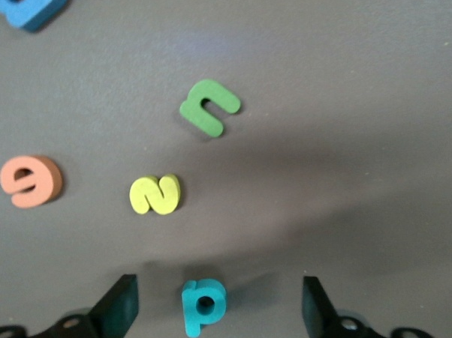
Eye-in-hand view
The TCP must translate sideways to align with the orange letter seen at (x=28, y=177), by 10 cm left.
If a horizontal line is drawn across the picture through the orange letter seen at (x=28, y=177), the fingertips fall below it.
